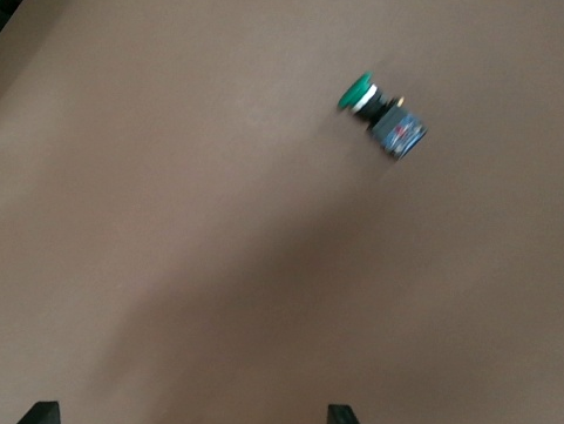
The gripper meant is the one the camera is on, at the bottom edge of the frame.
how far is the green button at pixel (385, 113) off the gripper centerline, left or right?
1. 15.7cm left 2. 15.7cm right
2.
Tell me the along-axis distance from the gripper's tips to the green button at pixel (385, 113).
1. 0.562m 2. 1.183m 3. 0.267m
3.
